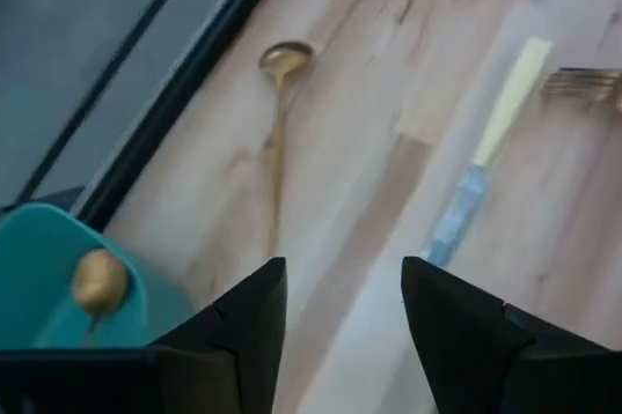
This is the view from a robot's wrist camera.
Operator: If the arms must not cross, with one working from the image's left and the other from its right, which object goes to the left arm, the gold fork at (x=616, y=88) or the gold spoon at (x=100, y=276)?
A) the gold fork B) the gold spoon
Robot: B
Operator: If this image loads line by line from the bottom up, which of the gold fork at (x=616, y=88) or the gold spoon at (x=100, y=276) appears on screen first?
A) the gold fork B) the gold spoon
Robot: B
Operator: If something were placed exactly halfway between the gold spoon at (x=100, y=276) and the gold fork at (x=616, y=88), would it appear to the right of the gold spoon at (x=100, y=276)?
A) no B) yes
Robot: B
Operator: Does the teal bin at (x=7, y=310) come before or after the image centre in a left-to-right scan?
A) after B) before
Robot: B
